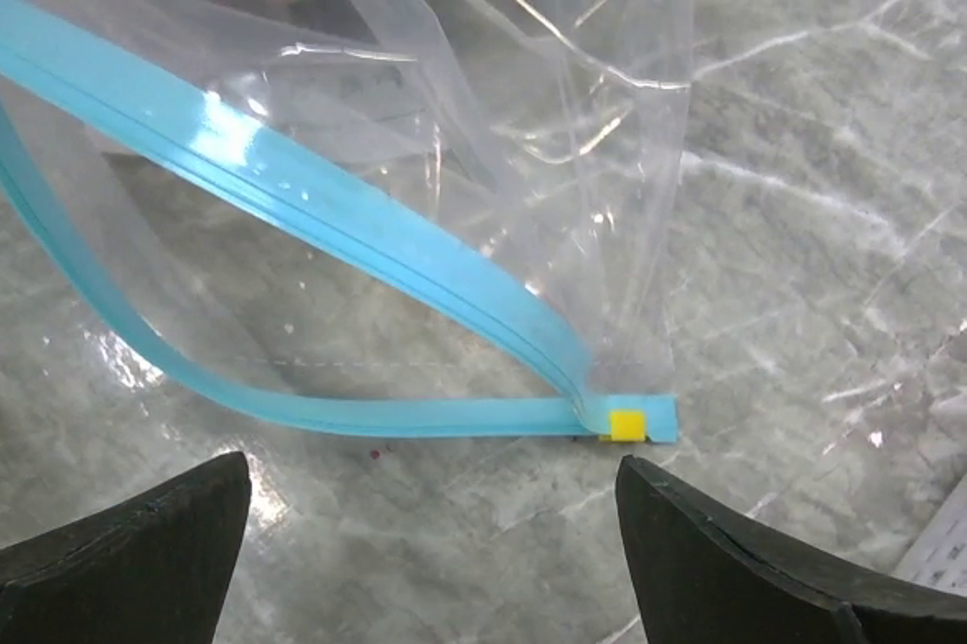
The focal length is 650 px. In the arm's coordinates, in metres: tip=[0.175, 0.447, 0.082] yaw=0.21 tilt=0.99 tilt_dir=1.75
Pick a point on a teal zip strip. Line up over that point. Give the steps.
Teal zip strip: pixel (28, 32)
Going straight down, the gripper lands at: (430, 470)
Gap right in the image ≈ -0.068 m
Gap up in the image ≈ 0.075 m
Image right, in the arm's axes = (cos(yaw), sin(yaw)) = (cos(0.21), sin(0.21)) = (0.978, 0.208)
Image up, in the arm's axes = (-sin(yaw), cos(yaw)) = (-0.208, 0.978)
Move = gap right × image right + gap up × image up = -0.068 × (0.978, 0.208) + 0.075 × (-0.208, 0.978) = (-0.082, 0.059) m
New position = tip + move = (0.175, 0.447) + (-0.082, 0.059) = (0.093, 0.506) m
Length of the move = √((-0.082)² + 0.059²) = 0.101 m
Already lined up (within 0.02 m)? 0.101 ≥ 0.02, so no
